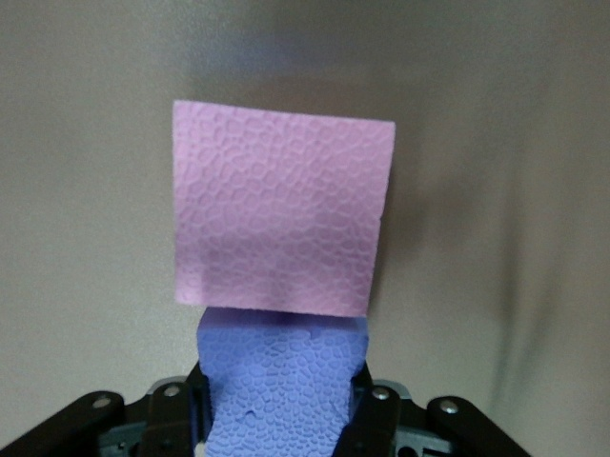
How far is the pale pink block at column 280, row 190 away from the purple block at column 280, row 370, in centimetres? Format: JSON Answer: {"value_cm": 6.1}
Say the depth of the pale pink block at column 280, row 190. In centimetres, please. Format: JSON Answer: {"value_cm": 10.3}
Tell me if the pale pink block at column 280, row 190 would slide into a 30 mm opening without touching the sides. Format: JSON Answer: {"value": false}
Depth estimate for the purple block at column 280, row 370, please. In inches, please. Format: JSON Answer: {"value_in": 4.8}
